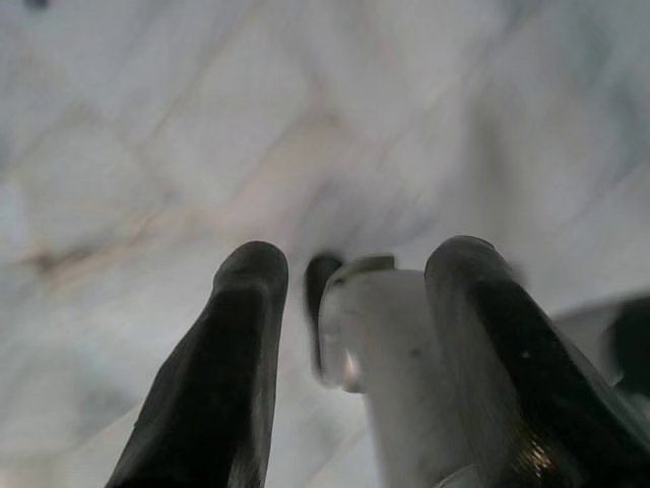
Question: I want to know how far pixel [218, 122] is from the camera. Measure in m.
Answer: About 0.580 metres from the camera.

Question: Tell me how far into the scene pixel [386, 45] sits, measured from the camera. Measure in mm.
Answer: Close to 579 millimetres.

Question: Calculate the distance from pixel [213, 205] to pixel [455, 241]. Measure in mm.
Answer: ~536 millimetres

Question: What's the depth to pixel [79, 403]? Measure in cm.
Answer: 62.6 centimetres or so.

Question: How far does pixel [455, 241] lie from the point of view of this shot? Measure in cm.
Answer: Somewhere near 10.1 centimetres.

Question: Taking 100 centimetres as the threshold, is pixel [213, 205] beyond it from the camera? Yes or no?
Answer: No

